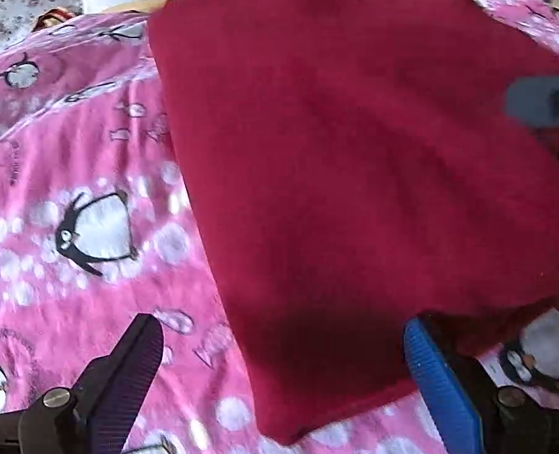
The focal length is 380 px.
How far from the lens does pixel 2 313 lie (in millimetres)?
178

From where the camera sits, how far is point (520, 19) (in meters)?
0.447

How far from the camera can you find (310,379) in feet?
0.398

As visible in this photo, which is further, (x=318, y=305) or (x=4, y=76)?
(x=4, y=76)

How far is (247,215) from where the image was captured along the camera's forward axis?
133 mm

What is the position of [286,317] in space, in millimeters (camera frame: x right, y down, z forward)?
(2, 30, 123)

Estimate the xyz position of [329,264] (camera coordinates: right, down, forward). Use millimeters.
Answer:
(16, 12, 124)

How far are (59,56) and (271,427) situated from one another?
14.02 inches

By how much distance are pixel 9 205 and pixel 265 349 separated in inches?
7.21

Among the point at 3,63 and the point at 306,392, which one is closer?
the point at 306,392

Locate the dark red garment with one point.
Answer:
(349,172)

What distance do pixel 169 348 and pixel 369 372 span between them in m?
0.094

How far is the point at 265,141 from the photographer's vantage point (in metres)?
0.142

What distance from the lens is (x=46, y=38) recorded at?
1.115ft

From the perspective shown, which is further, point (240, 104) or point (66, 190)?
point (66, 190)

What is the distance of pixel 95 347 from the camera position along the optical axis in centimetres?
16.7

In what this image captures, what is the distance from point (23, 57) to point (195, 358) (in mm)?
329

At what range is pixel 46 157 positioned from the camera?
0.202 m
